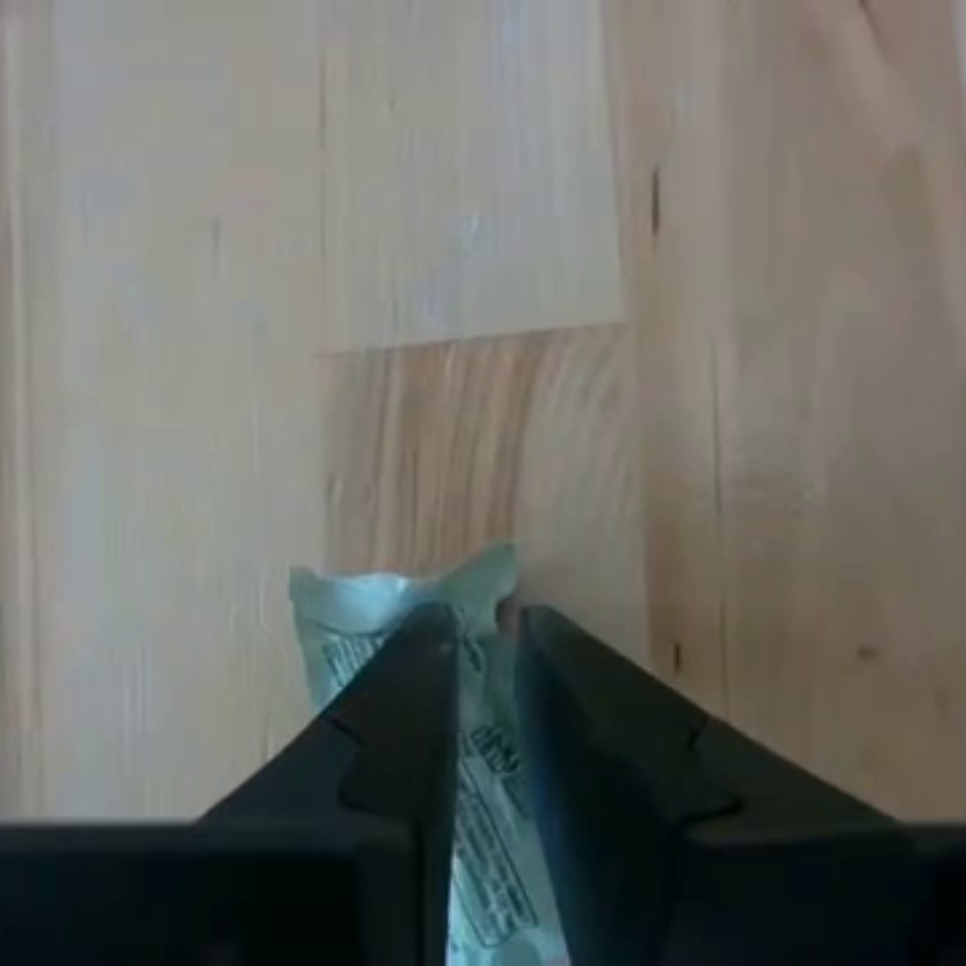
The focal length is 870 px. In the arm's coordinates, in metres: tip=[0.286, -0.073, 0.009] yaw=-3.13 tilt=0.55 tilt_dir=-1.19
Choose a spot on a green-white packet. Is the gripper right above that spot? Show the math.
Green-white packet: pixel (350, 613)
Where the gripper would land: (494, 642)
Gap right in the image ≈ -0.020 m
Gap up in the image ≈ 0.003 m
Image right, in the arm's axes = (cos(yaw), sin(yaw)) = (cos(-3.13), sin(-3.13)) = (-1.000, -0.012)
Image up, in the arm's axes = (-sin(yaw), cos(yaw)) = (0.012, -1.000)
Move = gap right × image right + gap up × image up = -0.020 × (-1.000, -0.012) + 0.003 × (0.012, -1.000) = (0.020, -0.003) m
Goal = tip + move = (0.286, -0.073) + (0.020, -0.003) = (0.306, -0.076) m
Length of the move = √(0.020² + (-0.003)²) = 0.02022 m
Lined up (within 0.02 m)? 0.02022 ≥ 0.02, so no
